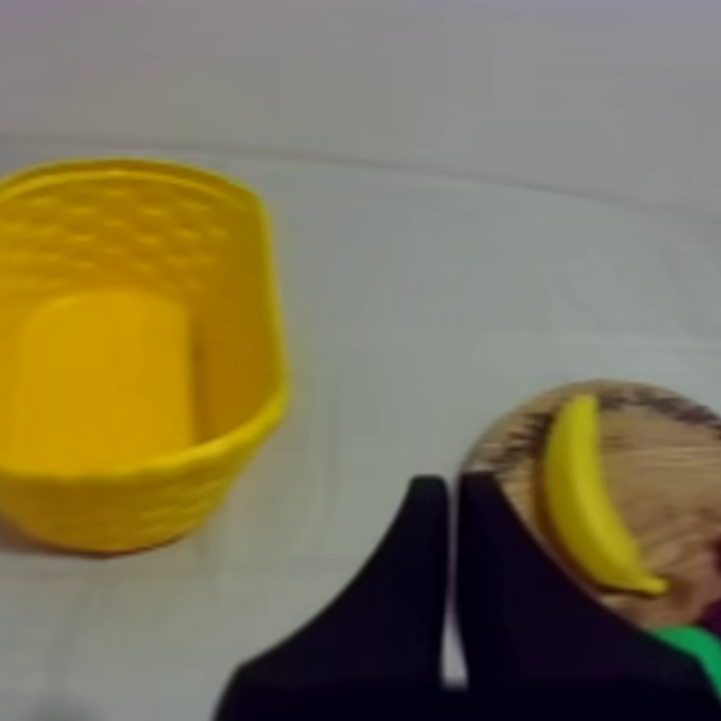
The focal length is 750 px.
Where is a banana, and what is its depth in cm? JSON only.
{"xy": [597, 541], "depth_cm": 46.6}
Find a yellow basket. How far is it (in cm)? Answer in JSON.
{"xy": [104, 390], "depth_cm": 45.0}
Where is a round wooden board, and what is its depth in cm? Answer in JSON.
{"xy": [691, 474], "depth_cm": 57.1}
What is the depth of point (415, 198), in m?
0.69
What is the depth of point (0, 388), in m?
0.41
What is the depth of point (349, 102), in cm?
64.0
